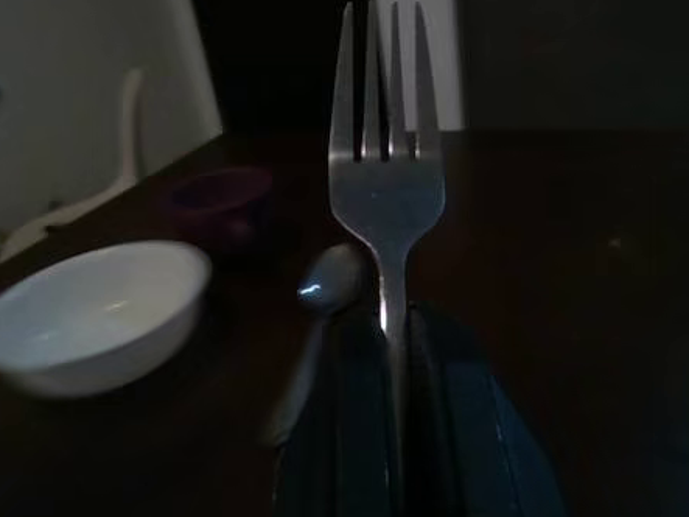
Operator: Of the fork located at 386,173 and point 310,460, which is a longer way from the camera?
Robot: fork located at 386,173
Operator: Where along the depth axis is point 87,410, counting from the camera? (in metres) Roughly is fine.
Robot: 0.39
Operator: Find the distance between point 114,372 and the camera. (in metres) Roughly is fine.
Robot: 0.38
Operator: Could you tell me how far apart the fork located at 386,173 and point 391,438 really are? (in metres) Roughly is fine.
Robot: 0.06
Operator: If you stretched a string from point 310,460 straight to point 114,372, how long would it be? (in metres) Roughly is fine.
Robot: 0.34
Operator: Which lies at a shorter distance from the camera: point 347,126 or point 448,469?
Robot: point 448,469
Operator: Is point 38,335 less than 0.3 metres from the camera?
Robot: No
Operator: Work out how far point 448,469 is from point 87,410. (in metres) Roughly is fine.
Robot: 0.38
